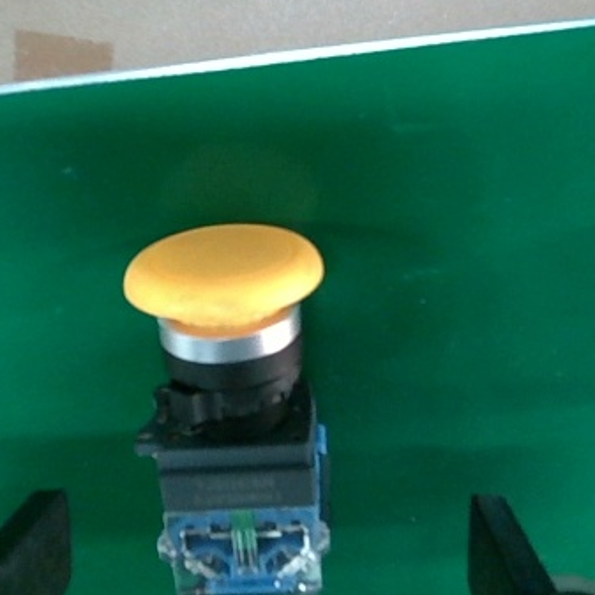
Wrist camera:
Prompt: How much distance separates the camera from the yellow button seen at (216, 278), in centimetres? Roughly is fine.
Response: Approximately 13 cm

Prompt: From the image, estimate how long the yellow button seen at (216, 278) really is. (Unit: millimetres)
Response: Approximately 41 mm

